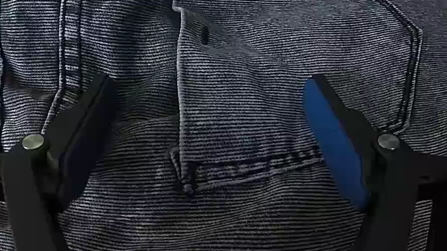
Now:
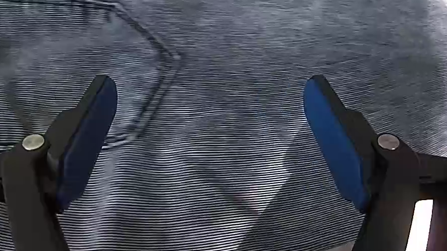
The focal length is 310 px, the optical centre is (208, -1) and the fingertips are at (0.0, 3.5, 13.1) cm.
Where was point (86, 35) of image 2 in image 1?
[319, 4]
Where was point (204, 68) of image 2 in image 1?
[438, 45]
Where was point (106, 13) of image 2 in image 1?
out of view
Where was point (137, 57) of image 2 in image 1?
[384, 31]
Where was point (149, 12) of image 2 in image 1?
out of view
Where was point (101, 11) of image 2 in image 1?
out of view
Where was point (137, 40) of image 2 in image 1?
[378, 11]
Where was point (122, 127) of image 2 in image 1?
[394, 112]
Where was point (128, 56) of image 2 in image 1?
[374, 29]
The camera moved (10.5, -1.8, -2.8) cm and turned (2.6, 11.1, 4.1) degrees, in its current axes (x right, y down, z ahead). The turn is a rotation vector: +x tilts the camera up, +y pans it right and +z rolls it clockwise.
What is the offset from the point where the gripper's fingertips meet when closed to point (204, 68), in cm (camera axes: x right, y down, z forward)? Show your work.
Same point in image 1: (438, 45)
Lens distortion: too large to triangulate
Depth by eye: about 18.7 cm
Right of the camera = (x - centre x) * depth / focal length = (204 - 208) * 18.7 / 310 = -0.2 cm
Down from the camera = (y - centre y) * depth / focal length = (68 - (-1)) * 18.7 / 310 = 4.2 cm
Offset = (right, down, depth) - fingertips = (-0.2, 4.2, 18.7) - (0.0, 3.5, 13.1) = (-0.2, 0.7, 5.6) cm
If I closed now, would that point be between the fingertips? no
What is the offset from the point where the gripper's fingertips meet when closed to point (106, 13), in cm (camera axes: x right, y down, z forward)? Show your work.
Same point in image 1: out of view, so can't triangulate
Depth by eye: about 19.9 cm
Right of the camera: about -6.8 cm
Down from the camera: about 0.9 cm
Offset = (right, down, depth) - fingertips = (-6.8, 0.9, 19.9) - (0.0, 3.5, 13.1) = (-6.8, -2.6, 6.8) cm
If I closed now, would that point be between the fingertips? no
